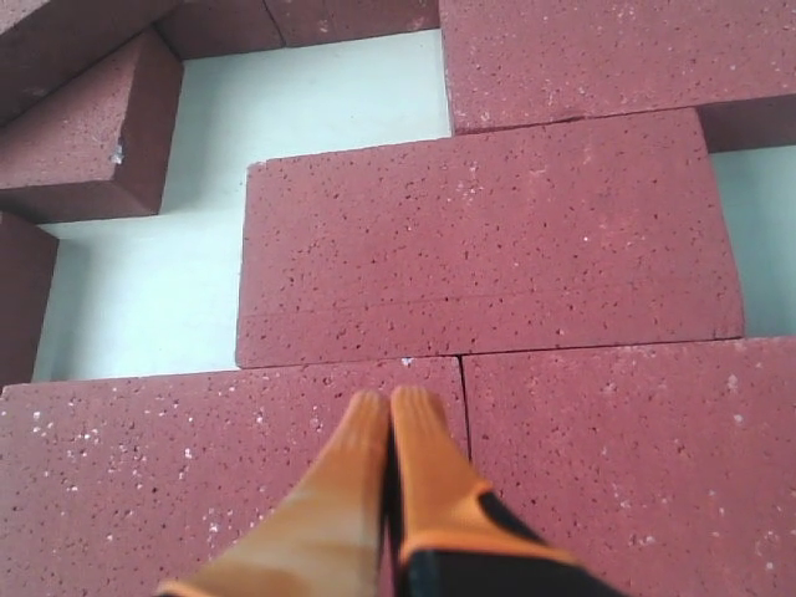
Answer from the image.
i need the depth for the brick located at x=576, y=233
Roughly 295mm from the viewpoint.
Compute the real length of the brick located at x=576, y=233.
It's 233mm long.
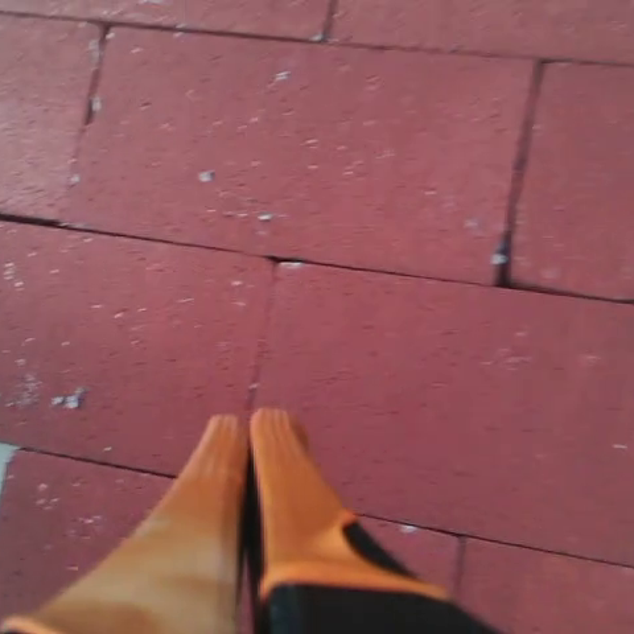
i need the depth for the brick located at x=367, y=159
Roughly 347mm from the viewpoint.
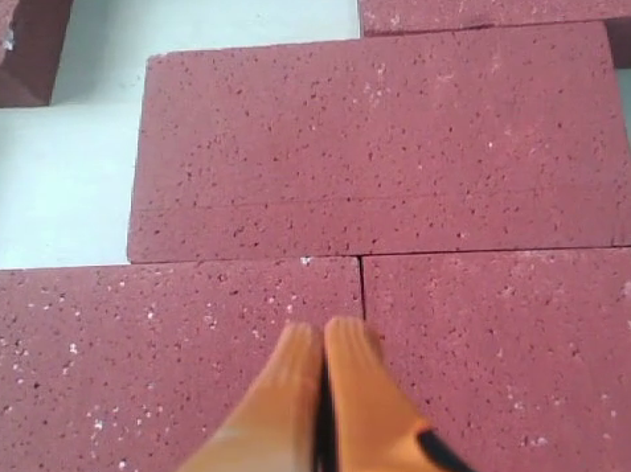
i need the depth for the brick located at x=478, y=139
Roughly 311mm from the viewpoint.
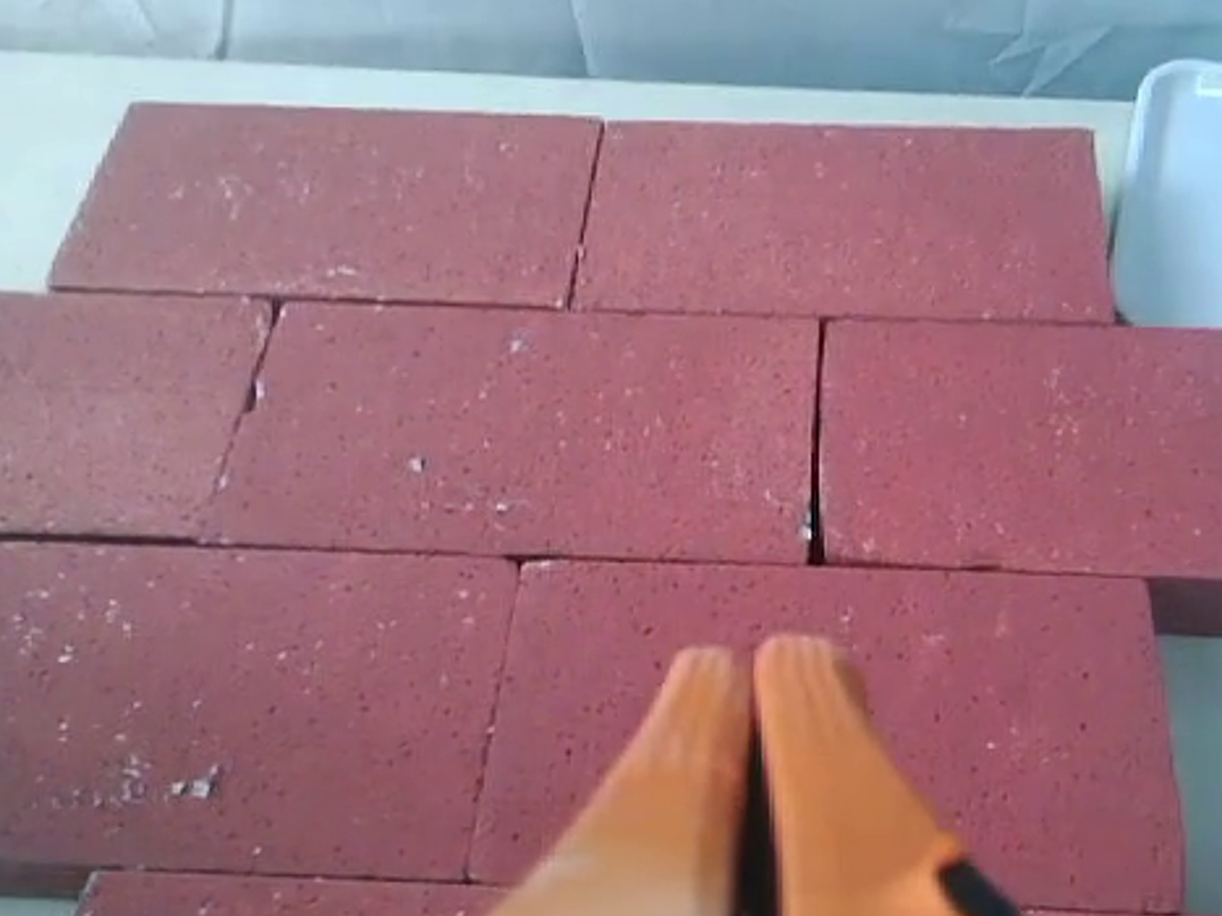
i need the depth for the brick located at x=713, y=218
Roughly 598mm from the viewpoint.
